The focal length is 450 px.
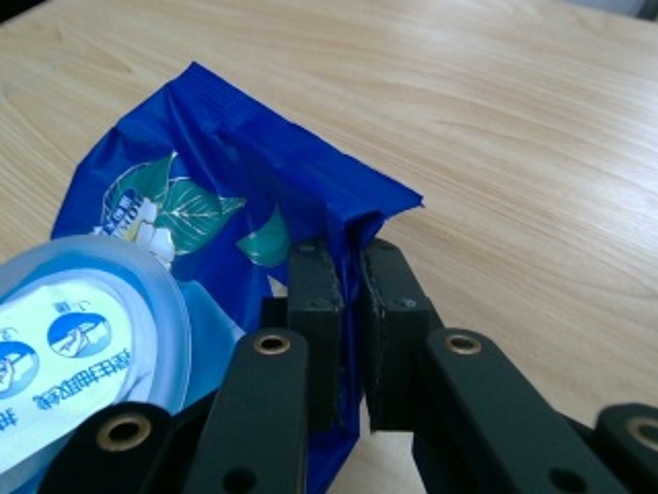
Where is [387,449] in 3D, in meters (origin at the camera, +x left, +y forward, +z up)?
(-0.017, 0.135, -0.061)

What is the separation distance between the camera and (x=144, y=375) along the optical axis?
9.1 cm

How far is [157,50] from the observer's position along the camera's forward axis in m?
0.271

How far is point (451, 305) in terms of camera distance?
6.42 inches

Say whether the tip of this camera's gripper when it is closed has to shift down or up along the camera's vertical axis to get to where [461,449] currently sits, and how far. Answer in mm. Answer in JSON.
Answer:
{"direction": "down", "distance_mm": 20}

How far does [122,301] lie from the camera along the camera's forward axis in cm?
11.3

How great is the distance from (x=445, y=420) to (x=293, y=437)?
24mm

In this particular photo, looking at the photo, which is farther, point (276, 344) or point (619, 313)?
point (619, 313)

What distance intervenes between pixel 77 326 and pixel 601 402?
154 millimetres

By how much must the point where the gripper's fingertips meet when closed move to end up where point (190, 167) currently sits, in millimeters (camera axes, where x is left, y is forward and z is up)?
(52, 44, 35)

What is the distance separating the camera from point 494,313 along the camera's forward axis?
0.161 meters

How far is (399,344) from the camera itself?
0.076 meters

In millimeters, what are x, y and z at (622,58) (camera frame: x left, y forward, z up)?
(-158, 249, 102)

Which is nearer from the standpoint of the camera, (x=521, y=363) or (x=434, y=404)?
(x=434, y=404)

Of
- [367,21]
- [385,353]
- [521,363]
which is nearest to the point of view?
[385,353]

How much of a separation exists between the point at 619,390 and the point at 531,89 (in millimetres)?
156

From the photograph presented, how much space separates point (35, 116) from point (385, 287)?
24.5cm

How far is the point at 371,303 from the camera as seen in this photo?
8.0cm

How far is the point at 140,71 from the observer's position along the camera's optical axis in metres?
0.259

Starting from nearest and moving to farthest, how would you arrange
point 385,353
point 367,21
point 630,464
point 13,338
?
point 630,464, point 385,353, point 13,338, point 367,21

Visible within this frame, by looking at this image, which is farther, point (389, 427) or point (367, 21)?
point (367, 21)

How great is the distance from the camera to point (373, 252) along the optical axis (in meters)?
0.096

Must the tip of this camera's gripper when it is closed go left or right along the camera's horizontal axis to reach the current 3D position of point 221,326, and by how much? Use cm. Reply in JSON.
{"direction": "left", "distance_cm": 2.7}

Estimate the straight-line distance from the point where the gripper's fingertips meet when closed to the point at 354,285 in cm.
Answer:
2.0

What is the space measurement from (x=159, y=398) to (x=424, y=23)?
0.270m

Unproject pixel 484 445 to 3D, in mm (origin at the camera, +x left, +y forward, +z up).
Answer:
(-18, 53, -23)

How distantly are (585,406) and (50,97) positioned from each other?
0.294 metres
